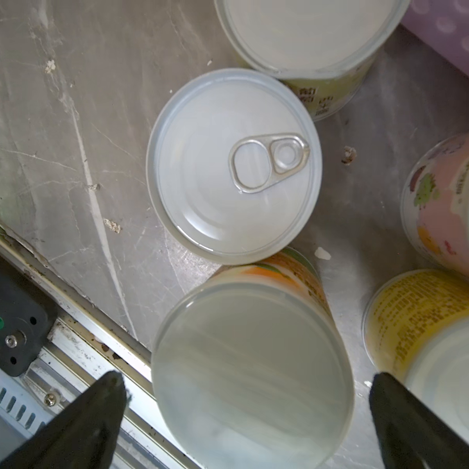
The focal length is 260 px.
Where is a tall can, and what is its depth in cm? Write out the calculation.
Position in the image: (253, 383)
Opposite edges: (158, 404), (342, 342)
Apparent size = √((342 − 158)² + (404 − 342)²) = 194 px
Real size ≈ 7.2 cm
Distance from the camera = focal length × real size ÷ apparent size = 260 × 7.2 ÷ 194 = 9.6 cm
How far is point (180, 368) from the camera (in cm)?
9.8
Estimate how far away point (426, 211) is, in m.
0.125
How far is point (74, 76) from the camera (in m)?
0.181
